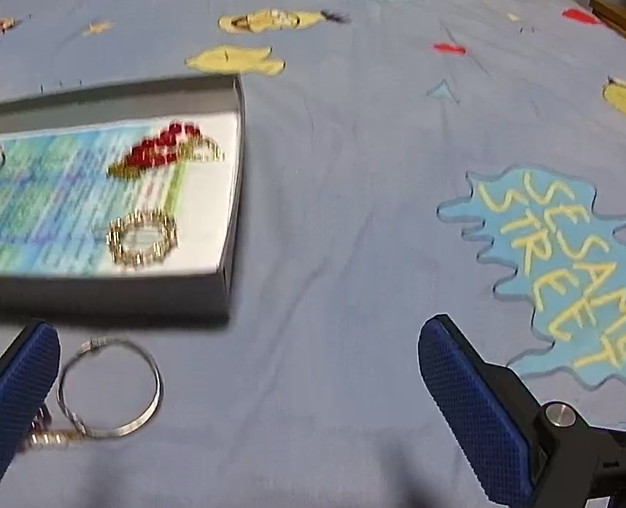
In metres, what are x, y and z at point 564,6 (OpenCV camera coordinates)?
(0.471, -0.409, 0.619)

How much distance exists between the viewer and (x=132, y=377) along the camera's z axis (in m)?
0.178

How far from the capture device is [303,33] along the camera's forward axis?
18.18 inches

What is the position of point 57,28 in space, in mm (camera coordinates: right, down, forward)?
(-365, -326, 516)

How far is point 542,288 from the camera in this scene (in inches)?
8.61

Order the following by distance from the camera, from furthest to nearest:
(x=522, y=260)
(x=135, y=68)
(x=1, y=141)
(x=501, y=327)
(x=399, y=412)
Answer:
(x=135, y=68) > (x=1, y=141) > (x=522, y=260) > (x=501, y=327) > (x=399, y=412)

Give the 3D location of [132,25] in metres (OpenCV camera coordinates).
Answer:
(-0.230, -0.298, 0.498)

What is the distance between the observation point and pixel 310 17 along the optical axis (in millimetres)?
500

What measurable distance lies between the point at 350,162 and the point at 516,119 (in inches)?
6.33

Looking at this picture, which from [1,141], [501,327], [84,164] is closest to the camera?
[501,327]

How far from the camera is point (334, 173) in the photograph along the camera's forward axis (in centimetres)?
27.6

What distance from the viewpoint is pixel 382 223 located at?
0.812ft

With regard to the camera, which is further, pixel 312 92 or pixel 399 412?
pixel 312 92

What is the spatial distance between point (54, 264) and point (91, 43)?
0.380 m

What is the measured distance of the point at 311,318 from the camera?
0.669ft

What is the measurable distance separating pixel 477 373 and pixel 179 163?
0.246 m

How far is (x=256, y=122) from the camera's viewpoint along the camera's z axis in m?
0.317

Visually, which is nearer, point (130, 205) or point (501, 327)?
point (501, 327)

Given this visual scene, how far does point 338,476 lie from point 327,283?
0.312 feet

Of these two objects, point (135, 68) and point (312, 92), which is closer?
point (312, 92)

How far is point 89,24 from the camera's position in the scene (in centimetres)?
51.5

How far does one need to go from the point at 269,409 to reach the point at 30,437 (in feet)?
0.330

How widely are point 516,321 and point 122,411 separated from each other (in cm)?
18.5
